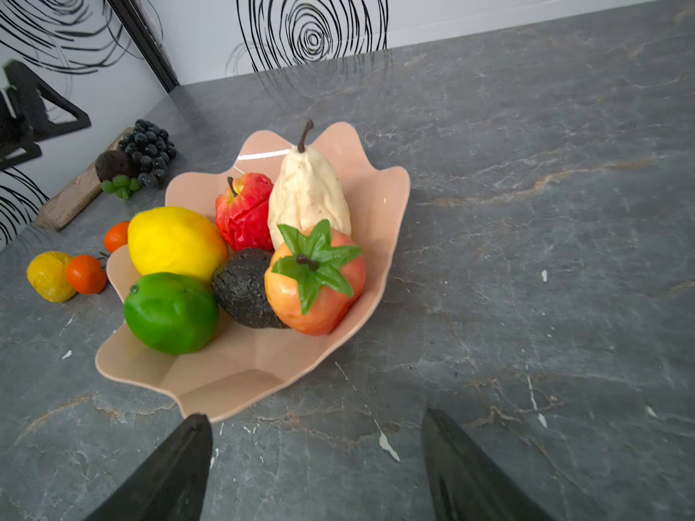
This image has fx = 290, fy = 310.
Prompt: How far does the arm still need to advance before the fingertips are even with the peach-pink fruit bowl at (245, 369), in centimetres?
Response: 8.5 centimetres.

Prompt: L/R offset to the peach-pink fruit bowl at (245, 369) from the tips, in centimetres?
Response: 4.5 centimetres left.

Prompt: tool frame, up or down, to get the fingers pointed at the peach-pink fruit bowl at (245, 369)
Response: Down.

